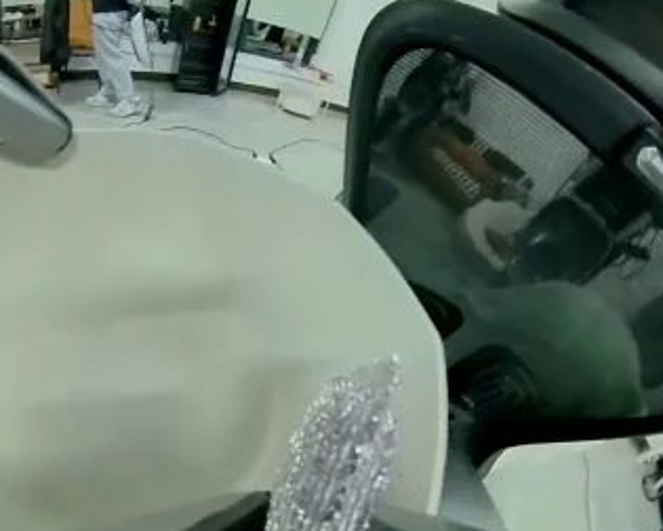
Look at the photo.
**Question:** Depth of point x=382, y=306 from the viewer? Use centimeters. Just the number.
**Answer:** 19.1

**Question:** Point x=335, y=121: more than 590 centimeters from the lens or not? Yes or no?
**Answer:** No.

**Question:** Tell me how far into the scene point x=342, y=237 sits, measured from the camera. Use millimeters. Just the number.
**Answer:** 215

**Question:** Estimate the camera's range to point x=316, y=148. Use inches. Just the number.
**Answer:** 112.4

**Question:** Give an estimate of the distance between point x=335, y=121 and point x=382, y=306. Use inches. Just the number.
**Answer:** 155.1

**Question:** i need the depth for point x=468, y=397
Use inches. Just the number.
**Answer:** 17.9

